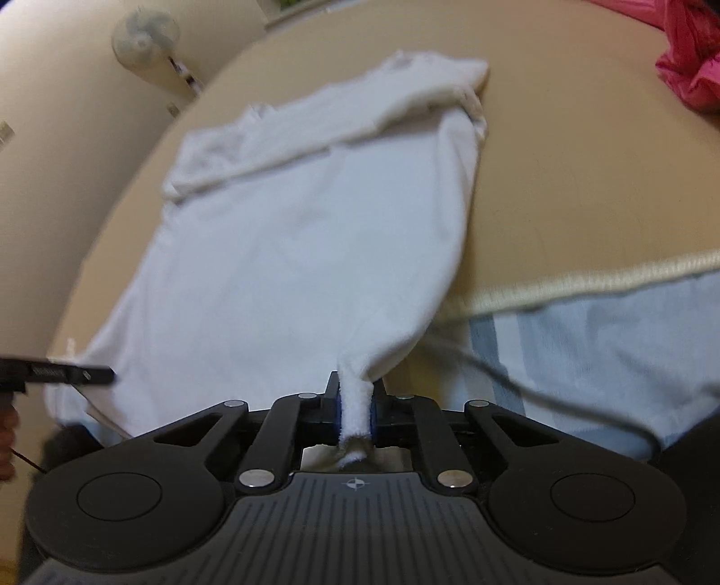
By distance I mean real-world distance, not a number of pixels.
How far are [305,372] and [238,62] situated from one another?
4.599 feet

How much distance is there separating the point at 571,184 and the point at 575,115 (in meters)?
0.123

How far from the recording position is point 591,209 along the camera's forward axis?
204 millimetres

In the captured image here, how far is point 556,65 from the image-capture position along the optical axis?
0.315 m

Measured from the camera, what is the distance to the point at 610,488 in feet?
0.142

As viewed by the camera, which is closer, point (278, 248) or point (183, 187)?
point (278, 248)

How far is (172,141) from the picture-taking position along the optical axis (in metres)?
0.734

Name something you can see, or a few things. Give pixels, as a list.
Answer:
- thin cable (564, 406)
- white fan (144, 38)

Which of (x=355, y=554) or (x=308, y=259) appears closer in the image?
(x=355, y=554)

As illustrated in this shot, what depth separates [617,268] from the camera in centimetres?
17.4

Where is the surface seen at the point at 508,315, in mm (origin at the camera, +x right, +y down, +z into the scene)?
(94, 8, 192)

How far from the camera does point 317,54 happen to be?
2.143ft

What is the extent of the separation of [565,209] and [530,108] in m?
0.160

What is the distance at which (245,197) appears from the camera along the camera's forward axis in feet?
1.166

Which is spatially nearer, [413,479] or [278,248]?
[413,479]

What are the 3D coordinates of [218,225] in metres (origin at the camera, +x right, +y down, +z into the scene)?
(-0.158, -0.088, 0.352)

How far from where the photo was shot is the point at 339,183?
10.74 inches

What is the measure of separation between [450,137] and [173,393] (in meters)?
0.318
